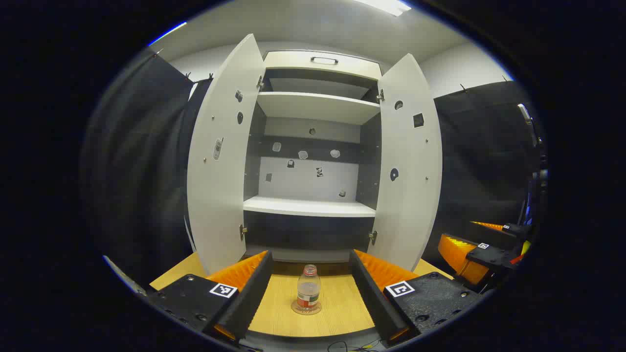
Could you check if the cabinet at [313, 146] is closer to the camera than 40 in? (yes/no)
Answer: yes
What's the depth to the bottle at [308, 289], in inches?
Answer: about 10.4 in
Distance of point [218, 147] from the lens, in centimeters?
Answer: about 28.9 cm
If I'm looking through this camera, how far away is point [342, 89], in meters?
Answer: about 0.638 m
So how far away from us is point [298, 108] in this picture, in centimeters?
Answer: about 61.5 cm
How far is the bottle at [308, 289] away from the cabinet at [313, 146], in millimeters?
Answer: about 673 mm
